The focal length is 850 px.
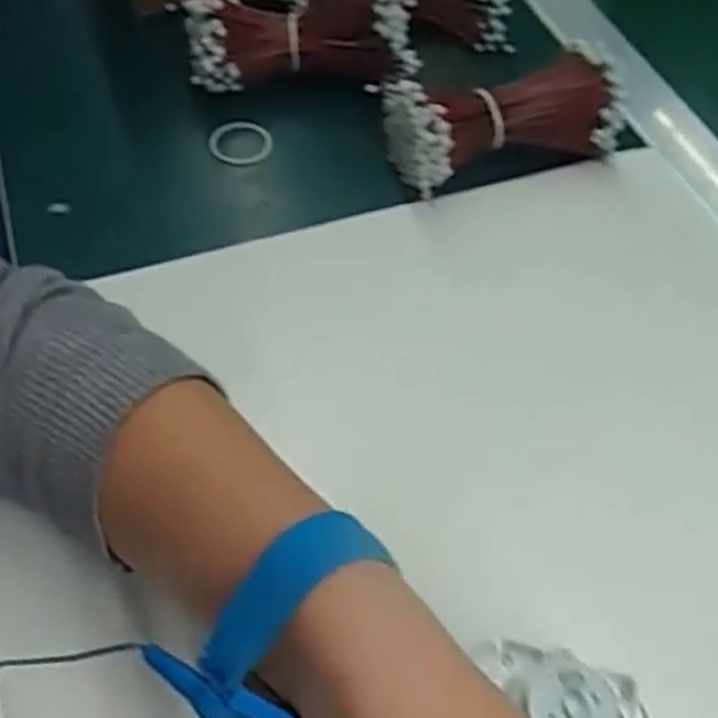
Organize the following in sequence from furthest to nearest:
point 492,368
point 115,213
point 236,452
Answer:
point 115,213 → point 492,368 → point 236,452

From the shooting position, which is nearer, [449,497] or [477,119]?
[477,119]

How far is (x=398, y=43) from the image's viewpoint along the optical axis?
1.543ft

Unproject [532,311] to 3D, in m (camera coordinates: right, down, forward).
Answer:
(0.095, -0.027, 0.471)

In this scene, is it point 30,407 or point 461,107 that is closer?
point 30,407

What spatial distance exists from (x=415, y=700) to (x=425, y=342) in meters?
0.301

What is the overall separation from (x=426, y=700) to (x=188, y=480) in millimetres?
99

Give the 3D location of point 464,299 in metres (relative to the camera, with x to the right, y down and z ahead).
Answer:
(0.058, -0.033, 0.466)

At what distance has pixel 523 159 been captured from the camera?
18.09 inches

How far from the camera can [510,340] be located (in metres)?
0.484

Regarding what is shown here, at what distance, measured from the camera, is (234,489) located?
256mm

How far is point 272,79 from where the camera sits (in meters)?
0.488

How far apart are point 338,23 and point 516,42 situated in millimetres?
119

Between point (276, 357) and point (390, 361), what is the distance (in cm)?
6.6

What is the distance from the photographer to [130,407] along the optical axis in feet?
0.867

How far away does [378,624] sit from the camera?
209 millimetres

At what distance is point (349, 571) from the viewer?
0.219m

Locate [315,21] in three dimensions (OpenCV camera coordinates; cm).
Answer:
(-2.5, -19.9, 48.5)

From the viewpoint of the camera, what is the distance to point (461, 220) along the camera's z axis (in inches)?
17.77

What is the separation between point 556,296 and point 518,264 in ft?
0.094

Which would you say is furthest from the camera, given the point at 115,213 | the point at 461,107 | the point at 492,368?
the point at 115,213

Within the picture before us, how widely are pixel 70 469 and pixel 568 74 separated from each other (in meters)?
0.326

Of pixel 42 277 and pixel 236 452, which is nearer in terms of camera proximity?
pixel 236 452
